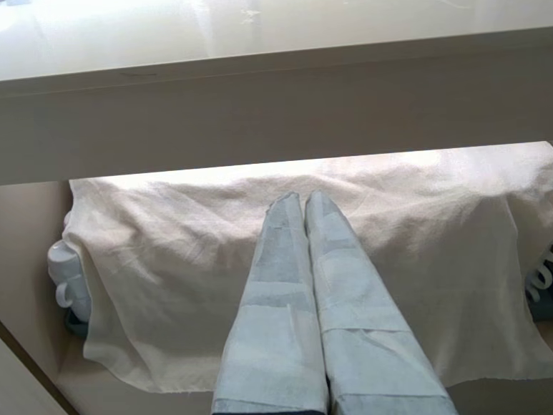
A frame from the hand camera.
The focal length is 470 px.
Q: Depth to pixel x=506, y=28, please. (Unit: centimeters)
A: About 35.2cm
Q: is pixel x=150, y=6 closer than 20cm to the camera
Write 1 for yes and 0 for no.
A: 0
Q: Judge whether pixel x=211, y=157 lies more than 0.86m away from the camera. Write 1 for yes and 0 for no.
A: 0
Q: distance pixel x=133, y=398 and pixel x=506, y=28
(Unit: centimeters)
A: About 71.1cm
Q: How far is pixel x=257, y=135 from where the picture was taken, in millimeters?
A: About 411mm
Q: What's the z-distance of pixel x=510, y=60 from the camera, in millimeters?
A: About 365mm
